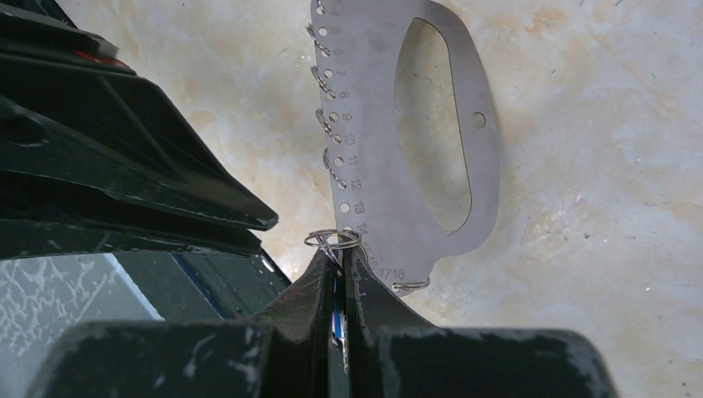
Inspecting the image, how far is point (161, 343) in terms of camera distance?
0.032 metres

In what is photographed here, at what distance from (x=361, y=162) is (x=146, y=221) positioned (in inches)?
3.45

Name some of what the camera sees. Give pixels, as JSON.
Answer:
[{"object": "blue-headed key", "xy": [336, 325]}, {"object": "keyring", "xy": [324, 123]}]

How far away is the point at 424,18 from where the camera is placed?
17.8 cm

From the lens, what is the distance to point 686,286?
166 mm

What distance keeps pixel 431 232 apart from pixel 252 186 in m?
0.126

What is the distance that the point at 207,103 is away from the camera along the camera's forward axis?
24.1cm

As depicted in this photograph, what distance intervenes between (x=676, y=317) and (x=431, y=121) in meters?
0.152

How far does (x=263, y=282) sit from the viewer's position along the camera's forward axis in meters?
0.253

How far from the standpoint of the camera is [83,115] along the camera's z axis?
119mm

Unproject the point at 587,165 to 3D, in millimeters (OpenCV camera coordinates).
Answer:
(113, -17, 170)

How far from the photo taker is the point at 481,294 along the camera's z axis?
20.1 cm

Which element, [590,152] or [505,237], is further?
[505,237]

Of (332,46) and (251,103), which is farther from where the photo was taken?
(251,103)

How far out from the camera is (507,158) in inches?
7.17

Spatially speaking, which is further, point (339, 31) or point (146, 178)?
point (339, 31)

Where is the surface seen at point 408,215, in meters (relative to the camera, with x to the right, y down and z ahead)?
(0.027, 0.007, 0.175)
